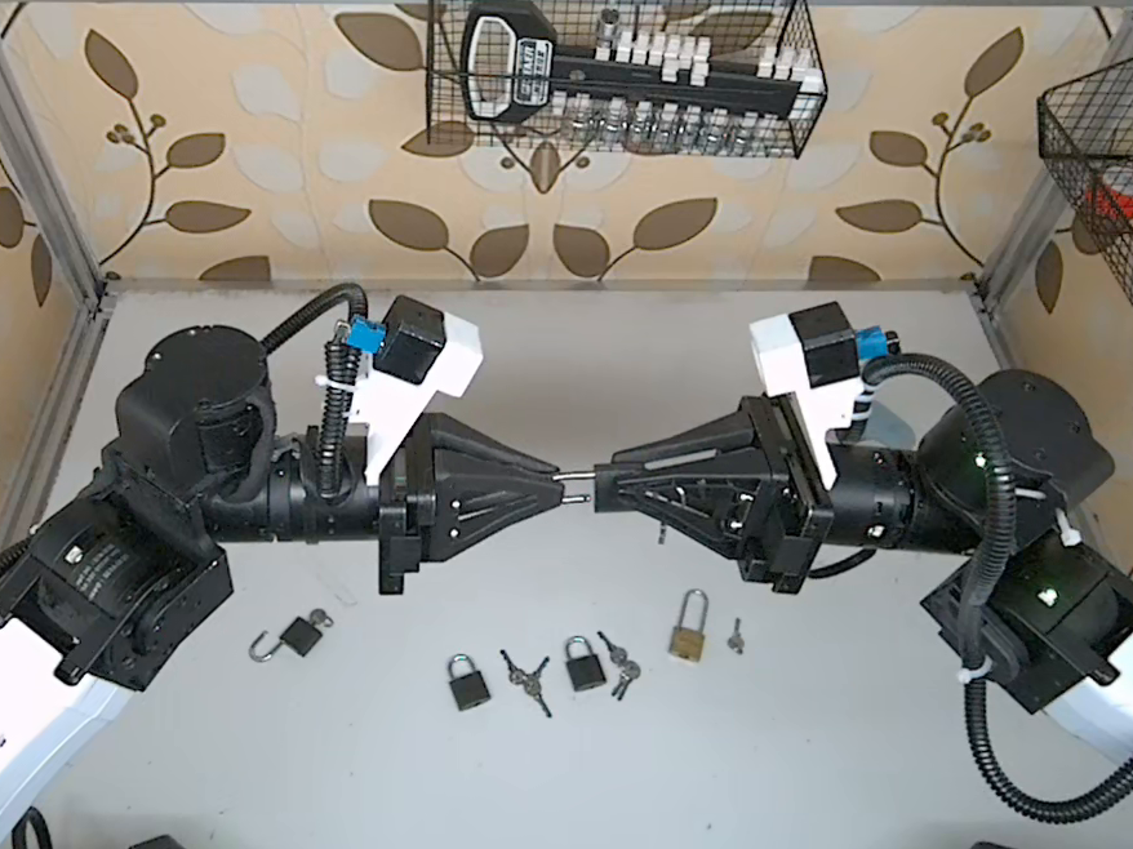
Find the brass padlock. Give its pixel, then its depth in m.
(684, 643), 0.919 m
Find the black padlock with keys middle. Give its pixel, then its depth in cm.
(582, 670), 90.7 cm
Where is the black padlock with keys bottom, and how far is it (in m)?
(470, 689), 0.893 m
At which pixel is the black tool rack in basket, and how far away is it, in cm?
(516, 63), 86.1 cm
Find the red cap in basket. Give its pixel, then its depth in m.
(1120, 192), 0.892 m
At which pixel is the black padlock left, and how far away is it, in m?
(300, 636), 0.934 m
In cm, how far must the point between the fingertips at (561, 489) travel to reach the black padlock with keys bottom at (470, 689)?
43.6
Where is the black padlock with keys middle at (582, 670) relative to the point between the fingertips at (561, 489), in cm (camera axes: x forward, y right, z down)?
38.0, 5.1, 21.5
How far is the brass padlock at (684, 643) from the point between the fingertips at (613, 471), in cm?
46.2
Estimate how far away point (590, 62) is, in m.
0.844
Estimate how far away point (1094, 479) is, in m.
0.439
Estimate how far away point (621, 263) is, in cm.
124.5
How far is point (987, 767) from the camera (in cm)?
47.7
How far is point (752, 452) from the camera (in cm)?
49.8
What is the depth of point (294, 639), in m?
0.930
